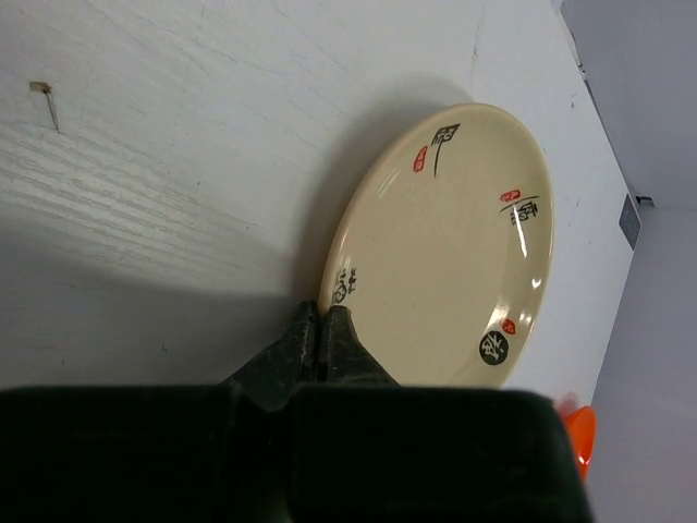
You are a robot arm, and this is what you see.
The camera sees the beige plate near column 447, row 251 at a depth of 19.5 centimetres.
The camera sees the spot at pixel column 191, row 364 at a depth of 12.4 centimetres.
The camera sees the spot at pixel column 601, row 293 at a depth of 43.7 centimetres.
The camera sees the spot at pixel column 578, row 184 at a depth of 32.7 centimetres.
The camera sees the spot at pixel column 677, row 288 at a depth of 53.4 centimetres.
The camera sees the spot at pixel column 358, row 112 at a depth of 15.1 centimetres.
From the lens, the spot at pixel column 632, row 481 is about 51.4 centimetres away.
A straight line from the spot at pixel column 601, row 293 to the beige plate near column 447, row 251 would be 33.0 centimetres long.
